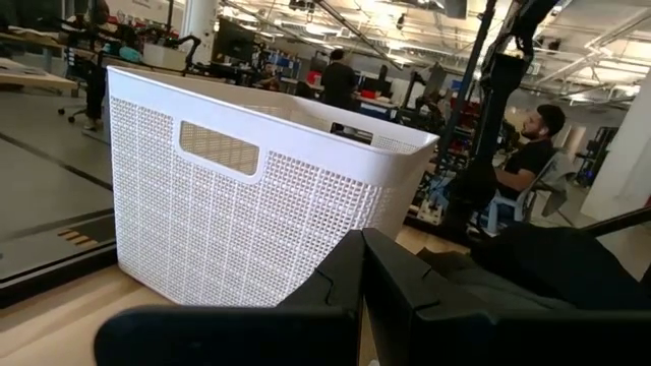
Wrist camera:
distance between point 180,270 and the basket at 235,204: 4.3 inches
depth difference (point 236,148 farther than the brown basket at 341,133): Can't see any brown basket
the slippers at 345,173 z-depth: Not in the image
